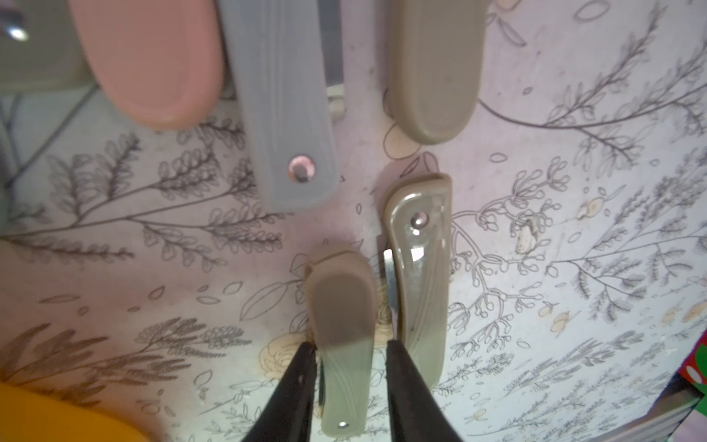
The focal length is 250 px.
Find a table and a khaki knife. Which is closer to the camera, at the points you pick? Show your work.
Table: pixel (573, 305), depth ≈ 12.9 cm
Khaki knife: pixel (340, 298), depth ≈ 7.8 cm
Comparison: 7.8 < 12.9
Closer to the camera: khaki knife
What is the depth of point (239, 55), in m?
0.05
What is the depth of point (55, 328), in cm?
7.1
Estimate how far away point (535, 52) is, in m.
0.07
